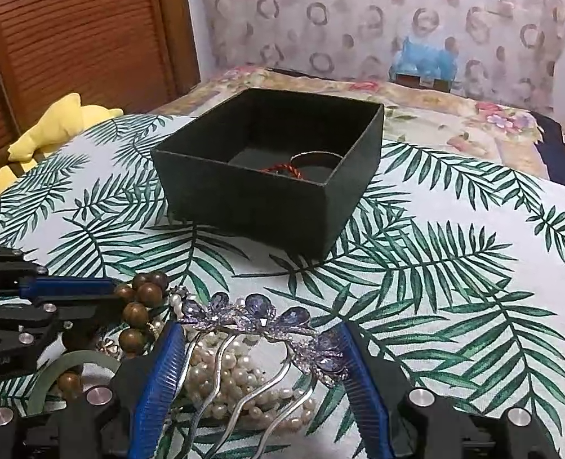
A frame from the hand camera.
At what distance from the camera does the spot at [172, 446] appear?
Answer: 13.0 cm
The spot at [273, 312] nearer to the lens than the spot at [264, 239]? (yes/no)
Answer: Yes
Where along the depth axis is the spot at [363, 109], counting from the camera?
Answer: 26.0 cm
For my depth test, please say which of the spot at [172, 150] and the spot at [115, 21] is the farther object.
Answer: The spot at [115, 21]
